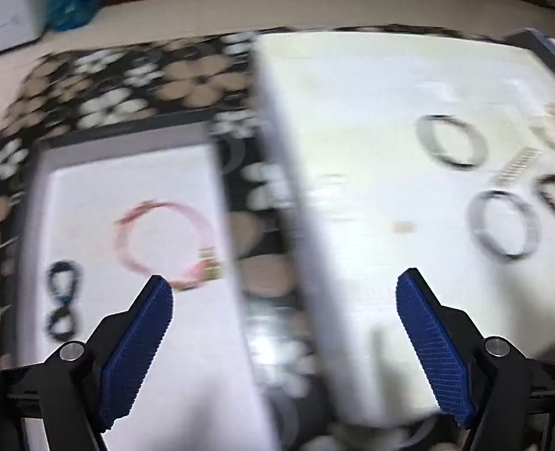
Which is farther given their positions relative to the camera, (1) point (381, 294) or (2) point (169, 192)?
(2) point (169, 192)

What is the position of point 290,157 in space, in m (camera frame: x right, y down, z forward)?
(0.008, -0.040, 0.204)

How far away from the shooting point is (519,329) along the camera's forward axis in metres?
0.149

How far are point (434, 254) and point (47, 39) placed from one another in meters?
1.685

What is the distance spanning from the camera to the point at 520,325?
15.0 cm

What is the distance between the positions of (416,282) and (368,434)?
164mm

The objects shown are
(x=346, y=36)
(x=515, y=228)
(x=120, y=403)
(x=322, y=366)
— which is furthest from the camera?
(x=346, y=36)

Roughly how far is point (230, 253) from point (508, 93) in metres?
0.279

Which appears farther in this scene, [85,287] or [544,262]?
[85,287]

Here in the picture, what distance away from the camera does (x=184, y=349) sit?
8.87 inches

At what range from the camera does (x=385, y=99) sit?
0.743ft

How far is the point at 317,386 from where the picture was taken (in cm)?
22.3

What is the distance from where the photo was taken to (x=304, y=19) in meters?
1.266

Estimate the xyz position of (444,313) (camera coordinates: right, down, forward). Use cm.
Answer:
(4.6, 2.5, 8.8)

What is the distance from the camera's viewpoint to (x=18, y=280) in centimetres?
20.7

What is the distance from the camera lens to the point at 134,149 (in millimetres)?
300

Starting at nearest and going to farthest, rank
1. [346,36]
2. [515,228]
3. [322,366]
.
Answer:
[515,228]
[322,366]
[346,36]

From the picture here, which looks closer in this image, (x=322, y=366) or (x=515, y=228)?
(x=515, y=228)

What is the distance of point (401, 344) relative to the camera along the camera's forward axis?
0.148 m

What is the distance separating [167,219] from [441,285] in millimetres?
206

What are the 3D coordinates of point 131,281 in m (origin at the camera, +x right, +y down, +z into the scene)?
(-0.109, 0.044, 0.245)

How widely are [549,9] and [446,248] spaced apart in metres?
3.591

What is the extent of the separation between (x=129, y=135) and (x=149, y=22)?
1.250 meters
